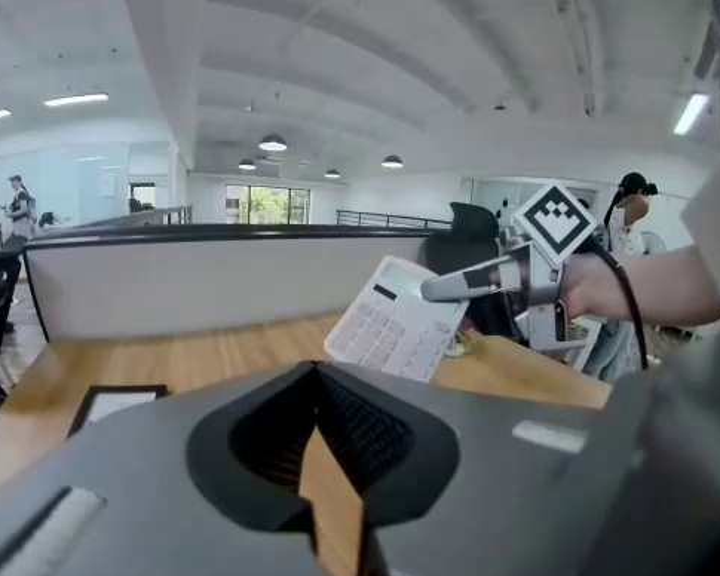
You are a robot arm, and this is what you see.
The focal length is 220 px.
### Estimate, in the real 3D scene, the distance from the point at x=208, y=83 to the point at x=432, y=126. Answer in feet. No need to be exact. Leave out the unit.
18

### what is distance of the point at x=397, y=272 to the camera
Answer in feet. No need to be exact. Leave out the unit.
1

### The point at x=432, y=126 or the point at x=196, y=340: which one is nearer the camera?
point at x=196, y=340

### is the point at x=398, y=138 further away than 40 feet from cam
Return a boolean.
false

### Give the depth of the point at x=211, y=69 relative to the camera. Answer in feet. No need to be exact. Leave out the unit.
7

### What distance is the point at x=208, y=83 from the camera at? Answer in feet. No need to be exact. Leave out the unit.
8

### Roughly how far is the point at x=211, y=69 from the point at x=196, y=340 in the actual scene? Answer in feet. No need to be exact. Leave out the unit.
15

